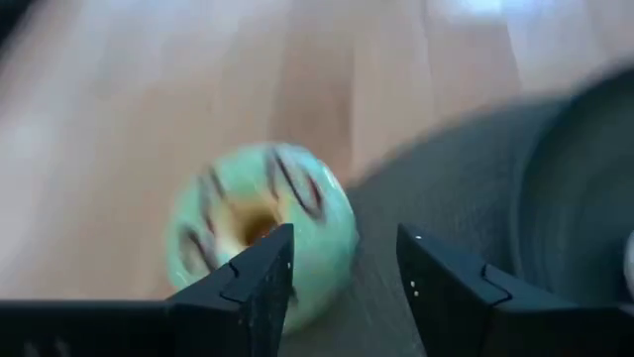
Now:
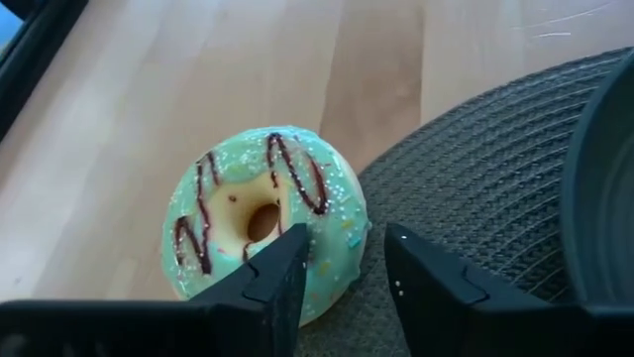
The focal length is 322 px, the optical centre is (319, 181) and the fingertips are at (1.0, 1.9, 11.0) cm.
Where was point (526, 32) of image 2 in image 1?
[436, 79]
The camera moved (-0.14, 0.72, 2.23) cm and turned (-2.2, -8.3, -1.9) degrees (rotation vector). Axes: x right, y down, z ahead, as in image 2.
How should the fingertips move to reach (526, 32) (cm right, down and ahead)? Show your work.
Match in image 1: (436, 79)
Lens distortion: small
Corrected for the turn = (436, 79) rotated by (2.2, 8.3, 1.9) degrees = (498, 63)
Shift in y = 63 - 32 = 31 px
Pixels from centre = 63 - 181 = -118 px
Depth = (focal length * move down - pixels from centre * move ahead) / shift = (322 * 0.72 - (-118) * 2.23) / 31 = (231.84 - (-263.14)) / 31 = 494.98 / 31 = 16.0 cm
Right of the camera = (x - centre x) * depth / focal length = (526 - 319) * 16.0 / 322 = 10.3 cm
Down from the camera = (y - centre y) * depth / focal length = (32 - 181) * 16.0 / 322 = -7.4 cm
Offset = (right, down, depth) - fingertips = (10.3, -7.4, 16.0) - (1.0, 1.9, 11.0) = (9.3, -9.3, 5.0) cm
If I closed now, would that point be between the fingertips? no
